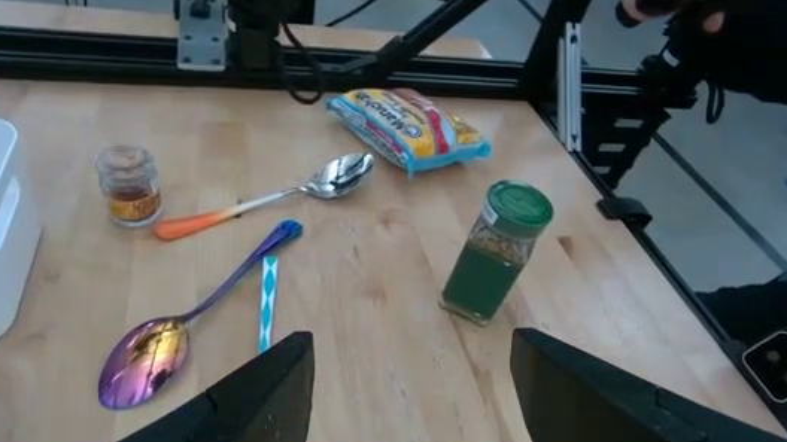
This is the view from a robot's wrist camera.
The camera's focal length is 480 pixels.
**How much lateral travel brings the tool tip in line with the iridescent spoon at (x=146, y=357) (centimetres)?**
14.6 centimeters to the left

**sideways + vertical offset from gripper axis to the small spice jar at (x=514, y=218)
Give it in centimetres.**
8.3 centimeters to the right, 2.3 centimeters down

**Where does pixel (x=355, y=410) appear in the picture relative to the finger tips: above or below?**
below

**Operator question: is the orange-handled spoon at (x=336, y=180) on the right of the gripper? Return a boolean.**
false

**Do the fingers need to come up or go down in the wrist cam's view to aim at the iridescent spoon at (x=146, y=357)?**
down

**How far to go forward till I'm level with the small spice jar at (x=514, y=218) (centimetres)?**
approximately 19.8 centimeters

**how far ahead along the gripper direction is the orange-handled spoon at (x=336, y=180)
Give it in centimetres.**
approximately 34.1 centimeters

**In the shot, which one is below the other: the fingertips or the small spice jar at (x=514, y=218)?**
the fingertips

